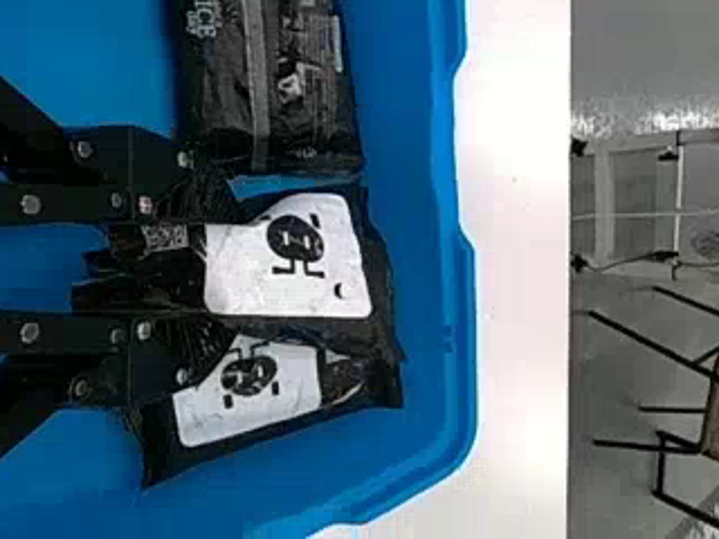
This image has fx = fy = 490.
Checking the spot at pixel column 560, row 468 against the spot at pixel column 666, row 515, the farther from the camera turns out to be the spot at pixel column 666, row 515.
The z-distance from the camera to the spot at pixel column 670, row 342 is 2.11 meters.
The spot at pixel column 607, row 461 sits 1.95 meters from the camera.
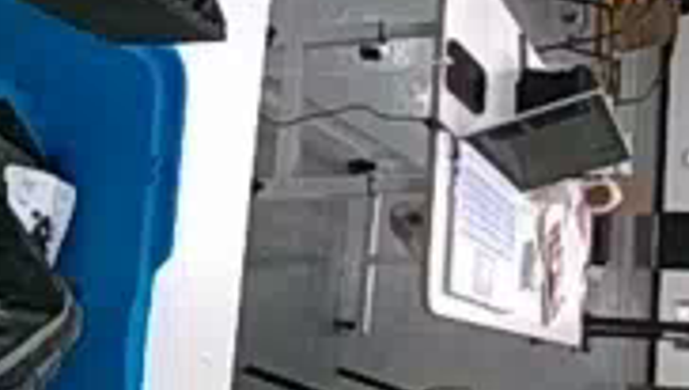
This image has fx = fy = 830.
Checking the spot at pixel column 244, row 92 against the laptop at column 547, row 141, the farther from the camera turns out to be the laptop at column 547, row 141.
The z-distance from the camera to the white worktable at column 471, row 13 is 1.37 meters.
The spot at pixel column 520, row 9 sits 4.20 meters from the camera.
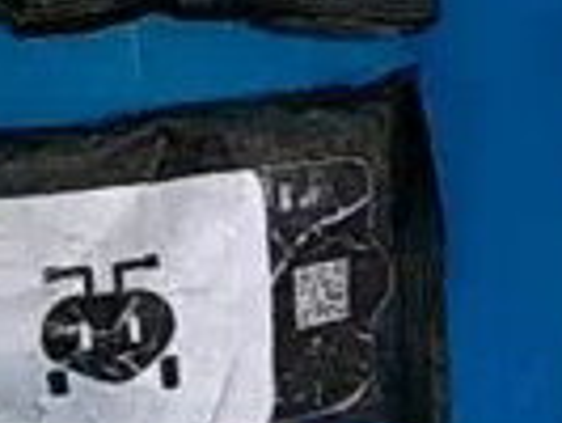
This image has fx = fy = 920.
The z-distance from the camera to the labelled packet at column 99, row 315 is 0.18 meters.
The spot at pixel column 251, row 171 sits 0.20 meters from the camera.
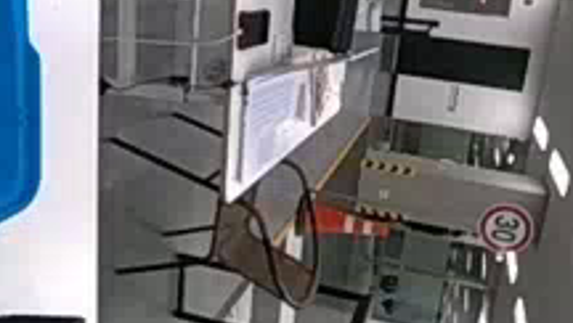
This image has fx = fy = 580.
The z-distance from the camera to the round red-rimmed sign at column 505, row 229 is 4.90 meters.
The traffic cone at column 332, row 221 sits 4.92 meters from the camera.
